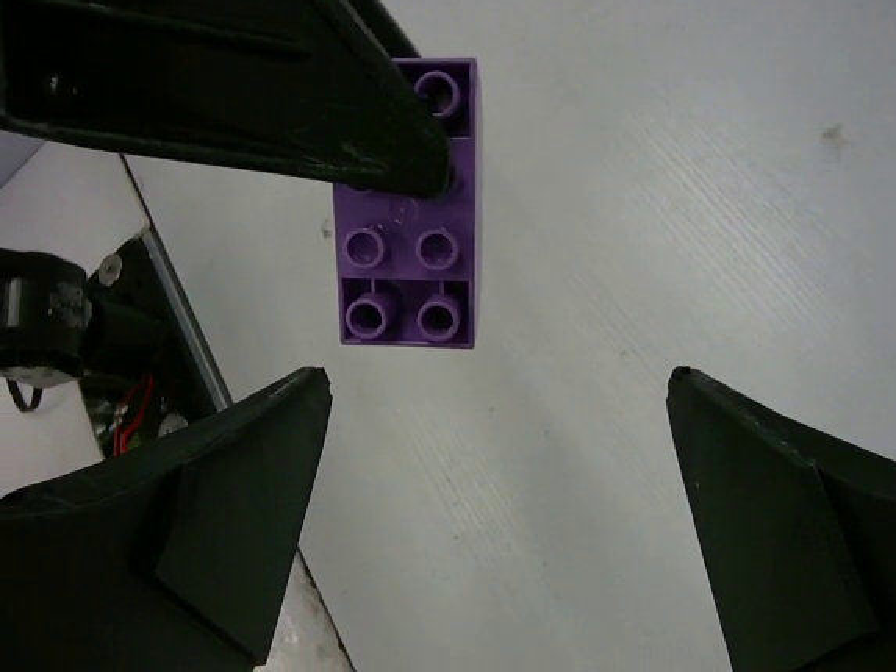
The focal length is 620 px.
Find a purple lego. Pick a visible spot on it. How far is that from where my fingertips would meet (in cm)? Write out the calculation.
Where the fingertips would meet: pixel (495, 380), depth ≈ 14.9 cm
Purple lego: pixel (408, 253), depth ≈ 13.5 cm
Ahead = object depth − fingertip depth = 13.5 − 14.9 = -1.4 cm
Right of the fingertips ≈ -1.9 cm
Down from the fingertips ≈ -3.0 cm
Total distance = √(ahead² + right² + down²) = √((-1.4)² + (-1.9)² + (-3.0)²) = 3.8 cm
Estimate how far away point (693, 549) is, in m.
0.34
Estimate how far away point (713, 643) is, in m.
0.32
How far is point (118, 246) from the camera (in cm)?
56.5
